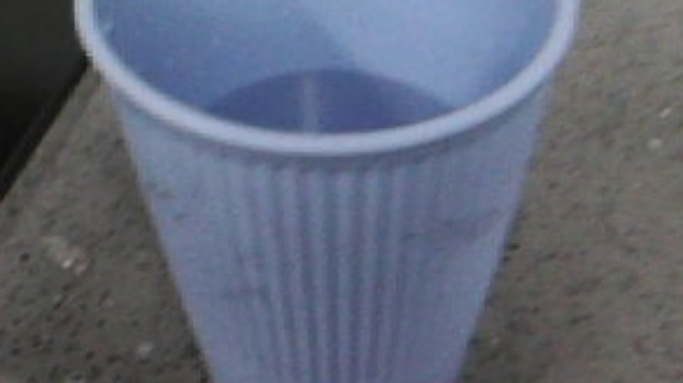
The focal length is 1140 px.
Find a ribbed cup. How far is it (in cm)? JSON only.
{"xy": [325, 148], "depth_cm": 16.2}
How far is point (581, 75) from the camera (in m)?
0.340
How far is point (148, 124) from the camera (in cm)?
17.3
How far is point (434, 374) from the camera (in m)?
0.226
